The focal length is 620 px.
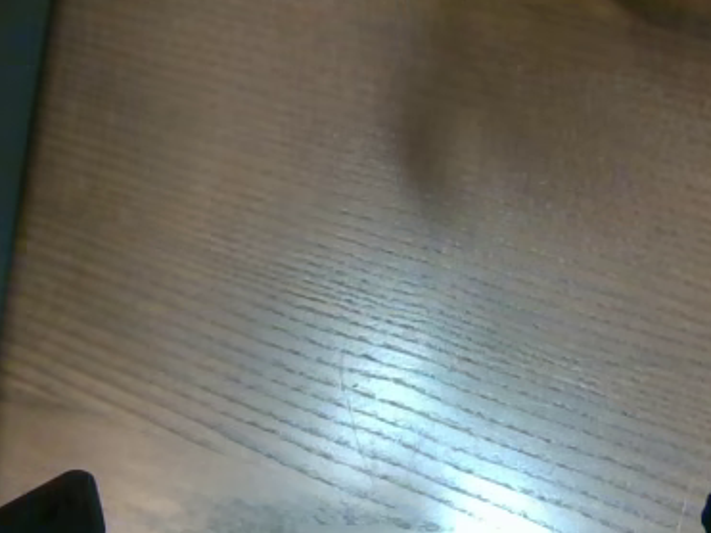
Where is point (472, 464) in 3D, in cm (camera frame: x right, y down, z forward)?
(4.2, 7.1, 21.9)

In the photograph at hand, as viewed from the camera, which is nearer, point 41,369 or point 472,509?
point 472,509

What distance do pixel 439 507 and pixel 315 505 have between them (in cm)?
4.8

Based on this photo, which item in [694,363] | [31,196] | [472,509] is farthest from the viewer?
[31,196]

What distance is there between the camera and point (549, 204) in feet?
0.655

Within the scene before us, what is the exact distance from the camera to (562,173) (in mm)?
197

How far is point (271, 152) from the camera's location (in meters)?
0.219

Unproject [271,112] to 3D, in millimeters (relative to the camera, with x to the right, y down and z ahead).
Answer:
(-28, -53, 217)

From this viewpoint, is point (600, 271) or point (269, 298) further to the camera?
point (269, 298)

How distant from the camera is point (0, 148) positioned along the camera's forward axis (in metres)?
0.227

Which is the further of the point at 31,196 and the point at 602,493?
the point at 31,196

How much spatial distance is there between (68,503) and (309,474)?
0.500 feet

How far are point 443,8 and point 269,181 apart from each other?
8.1 cm

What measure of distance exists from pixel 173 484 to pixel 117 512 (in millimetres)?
30

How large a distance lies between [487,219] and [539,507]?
104 mm

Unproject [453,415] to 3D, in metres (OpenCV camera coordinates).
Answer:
(0.035, 0.053, 0.218)

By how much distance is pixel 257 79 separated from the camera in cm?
21.7

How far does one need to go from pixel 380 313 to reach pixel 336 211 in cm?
3.8

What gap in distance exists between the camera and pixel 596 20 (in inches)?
7.41

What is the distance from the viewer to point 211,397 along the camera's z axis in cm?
23.9

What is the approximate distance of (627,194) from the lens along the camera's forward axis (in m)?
0.193

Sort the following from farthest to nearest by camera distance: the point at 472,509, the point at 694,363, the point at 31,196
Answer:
1. the point at 31,196
2. the point at 472,509
3. the point at 694,363

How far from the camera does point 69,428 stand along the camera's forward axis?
256 millimetres
